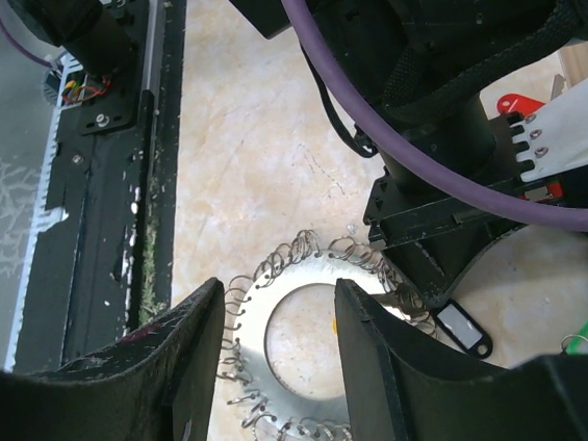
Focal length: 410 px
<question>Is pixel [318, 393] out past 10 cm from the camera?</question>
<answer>Yes.</answer>
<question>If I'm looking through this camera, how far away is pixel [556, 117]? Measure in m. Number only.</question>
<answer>0.196</answer>
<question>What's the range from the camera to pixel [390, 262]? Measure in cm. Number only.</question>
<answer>25.6</answer>
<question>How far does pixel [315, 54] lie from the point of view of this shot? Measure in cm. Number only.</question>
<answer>13.7</answer>
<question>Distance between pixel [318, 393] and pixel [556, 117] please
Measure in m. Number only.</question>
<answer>0.229</answer>
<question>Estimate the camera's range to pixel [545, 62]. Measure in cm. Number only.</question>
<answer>34.3</answer>
